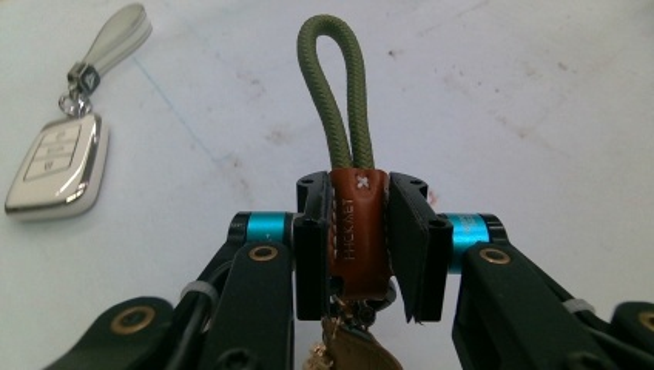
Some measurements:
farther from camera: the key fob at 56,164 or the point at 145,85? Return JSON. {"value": "point at 145,85"}
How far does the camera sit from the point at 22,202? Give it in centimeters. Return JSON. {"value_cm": 17.1}
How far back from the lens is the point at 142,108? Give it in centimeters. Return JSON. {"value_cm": 23.0}
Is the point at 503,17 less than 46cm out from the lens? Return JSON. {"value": true}
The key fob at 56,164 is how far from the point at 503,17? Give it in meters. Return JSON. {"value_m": 0.373}
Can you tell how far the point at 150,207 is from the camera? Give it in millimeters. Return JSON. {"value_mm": 191}
